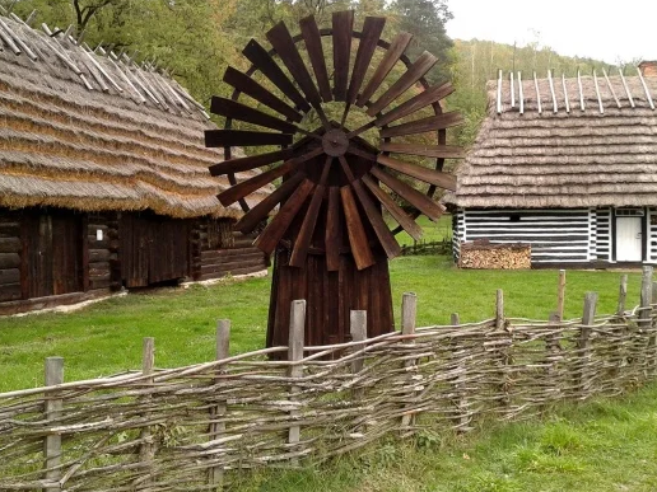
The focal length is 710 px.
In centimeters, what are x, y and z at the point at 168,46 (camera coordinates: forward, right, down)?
(2439, -543, -680)

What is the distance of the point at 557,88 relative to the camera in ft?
75.9

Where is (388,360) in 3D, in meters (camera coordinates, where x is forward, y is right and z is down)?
(5.15, 0.44, 0.83)

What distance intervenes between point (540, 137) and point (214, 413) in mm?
18849

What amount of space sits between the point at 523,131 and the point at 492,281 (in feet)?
22.6

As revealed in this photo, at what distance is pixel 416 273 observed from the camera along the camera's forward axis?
727 inches

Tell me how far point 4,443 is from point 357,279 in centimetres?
397

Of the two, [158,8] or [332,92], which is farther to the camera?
[158,8]

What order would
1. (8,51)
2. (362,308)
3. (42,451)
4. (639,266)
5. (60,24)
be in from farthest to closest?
(60,24), (639,266), (8,51), (362,308), (42,451)

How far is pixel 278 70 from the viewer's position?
729 cm

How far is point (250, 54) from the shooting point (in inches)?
289

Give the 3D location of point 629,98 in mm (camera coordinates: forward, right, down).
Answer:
(22031, 9431, -4625)

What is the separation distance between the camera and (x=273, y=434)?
14.9 ft

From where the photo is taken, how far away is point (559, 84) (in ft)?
76.5

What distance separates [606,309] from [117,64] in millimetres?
13536

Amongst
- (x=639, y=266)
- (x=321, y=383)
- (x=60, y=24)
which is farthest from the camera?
(x=60, y=24)

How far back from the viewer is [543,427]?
5.88 m

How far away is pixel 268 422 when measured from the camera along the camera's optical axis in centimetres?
446

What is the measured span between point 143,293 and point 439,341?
11132 mm

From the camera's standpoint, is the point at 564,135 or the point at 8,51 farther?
the point at 564,135

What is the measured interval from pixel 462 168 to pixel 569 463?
16388 millimetres

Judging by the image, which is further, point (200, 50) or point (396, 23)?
point (396, 23)

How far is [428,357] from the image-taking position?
545 cm
